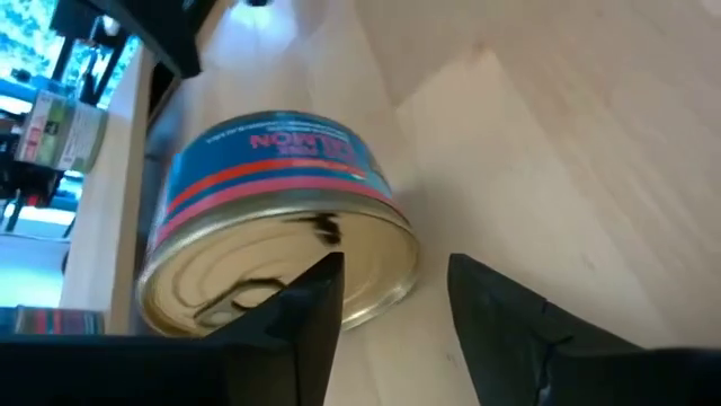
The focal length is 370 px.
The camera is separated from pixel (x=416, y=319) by one hundred thirty millimetres.
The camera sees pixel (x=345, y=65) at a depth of one hundred ninety-three millimetres.
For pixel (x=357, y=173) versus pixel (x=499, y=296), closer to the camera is pixel (x=499, y=296).
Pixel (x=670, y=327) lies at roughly eighty-three millimetres from the camera.
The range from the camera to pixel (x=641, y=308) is eighty-seven millimetres.
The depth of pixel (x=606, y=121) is one hundred one millimetres.
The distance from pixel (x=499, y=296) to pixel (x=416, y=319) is fifty-eight millimetres.
